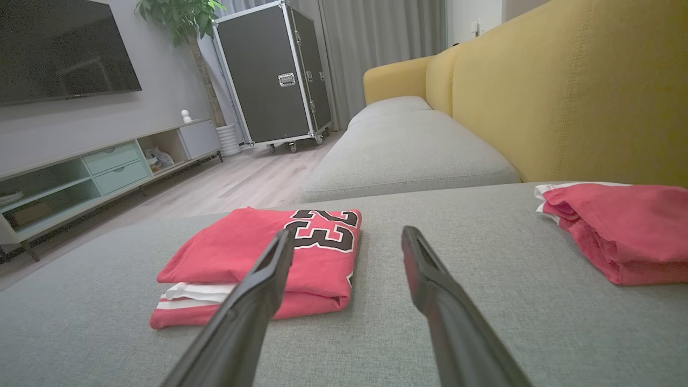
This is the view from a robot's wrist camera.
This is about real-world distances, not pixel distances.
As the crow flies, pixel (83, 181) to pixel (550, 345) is 250.7 centimetres.
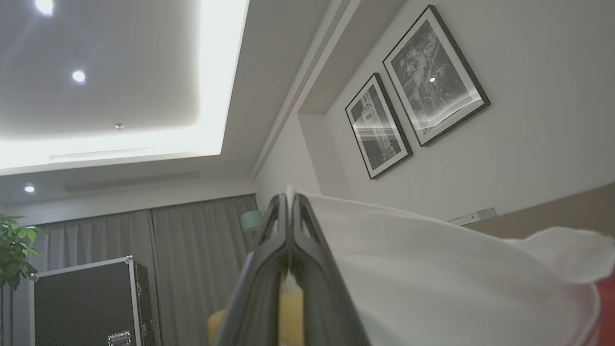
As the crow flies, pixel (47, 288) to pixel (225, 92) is 204.0 centimetres.
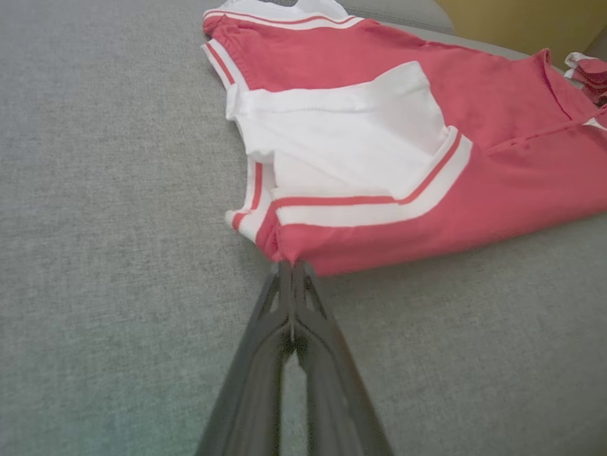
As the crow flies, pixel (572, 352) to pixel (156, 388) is 20.8 centimetres.
